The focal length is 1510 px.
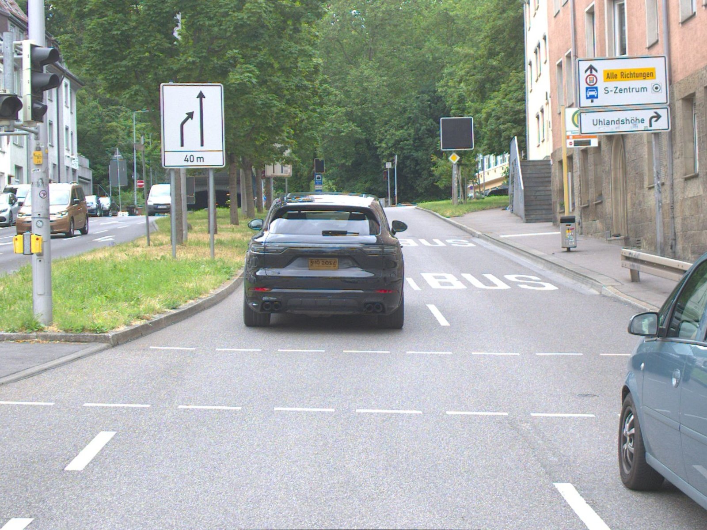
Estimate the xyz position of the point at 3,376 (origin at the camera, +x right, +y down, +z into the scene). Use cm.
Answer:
(-317, 101, 1371)

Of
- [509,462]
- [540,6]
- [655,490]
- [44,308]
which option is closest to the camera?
[655,490]

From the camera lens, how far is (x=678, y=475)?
8.50 meters

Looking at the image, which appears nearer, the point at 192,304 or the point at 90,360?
the point at 90,360

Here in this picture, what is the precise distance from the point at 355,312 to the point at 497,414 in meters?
5.44

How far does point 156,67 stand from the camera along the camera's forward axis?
34.3m

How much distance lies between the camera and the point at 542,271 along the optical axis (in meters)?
30.3

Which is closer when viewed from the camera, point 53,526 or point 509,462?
point 53,526

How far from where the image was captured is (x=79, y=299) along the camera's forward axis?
19588mm

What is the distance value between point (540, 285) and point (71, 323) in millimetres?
11770

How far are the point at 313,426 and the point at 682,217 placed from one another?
20.8 metres

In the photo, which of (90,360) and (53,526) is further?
(90,360)

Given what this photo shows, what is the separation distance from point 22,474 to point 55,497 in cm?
76

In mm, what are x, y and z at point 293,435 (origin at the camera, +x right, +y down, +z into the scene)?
(-444, 1246, 11138)

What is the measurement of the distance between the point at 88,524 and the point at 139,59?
2483 cm

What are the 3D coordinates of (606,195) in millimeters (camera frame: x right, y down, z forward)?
(6751, -1852, 40503)

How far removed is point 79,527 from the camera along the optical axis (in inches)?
309

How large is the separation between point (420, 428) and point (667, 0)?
2304 centimetres

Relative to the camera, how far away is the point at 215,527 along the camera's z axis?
8.03 metres

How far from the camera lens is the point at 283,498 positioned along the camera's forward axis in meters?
8.86

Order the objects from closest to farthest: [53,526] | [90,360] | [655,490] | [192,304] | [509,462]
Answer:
1. [53,526]
2. [655,490]
3. [509,462]
4. [90,360]
5. [192,304]

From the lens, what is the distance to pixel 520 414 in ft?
40.6

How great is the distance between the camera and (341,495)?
8.93 metres
